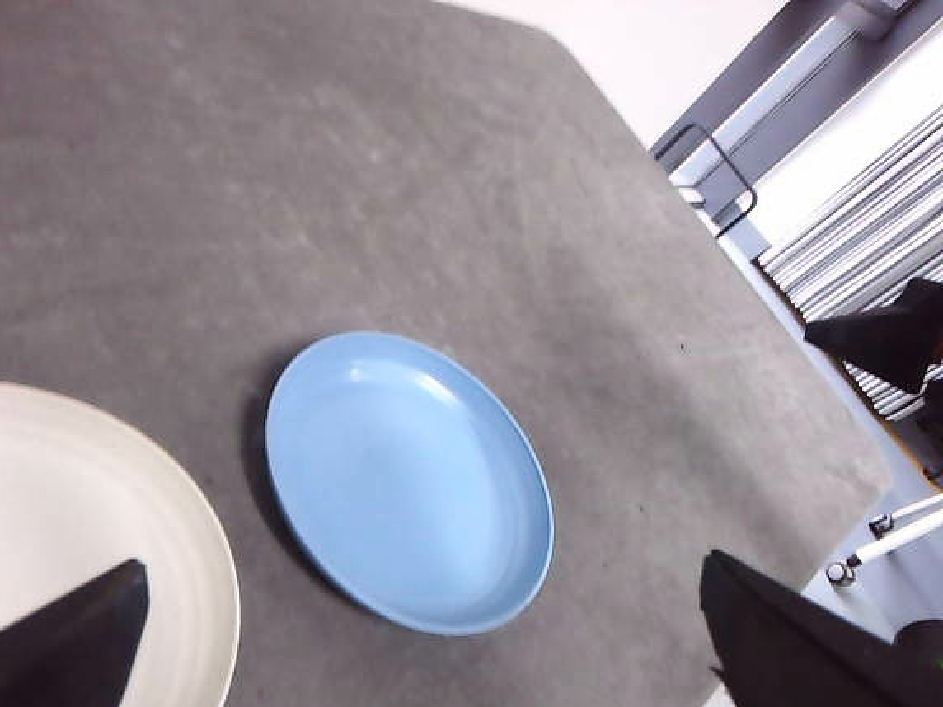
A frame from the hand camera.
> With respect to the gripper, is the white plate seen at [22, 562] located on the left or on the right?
left
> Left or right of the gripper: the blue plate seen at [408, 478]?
left
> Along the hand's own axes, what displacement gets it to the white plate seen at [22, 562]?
6.9in to the left, 4.3in down, 6.8in forward
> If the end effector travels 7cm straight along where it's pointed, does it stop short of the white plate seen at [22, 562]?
yes
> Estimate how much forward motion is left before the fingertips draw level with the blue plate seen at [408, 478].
12.2in
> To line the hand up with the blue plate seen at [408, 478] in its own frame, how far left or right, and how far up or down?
0.5in to the left, 5.4in down
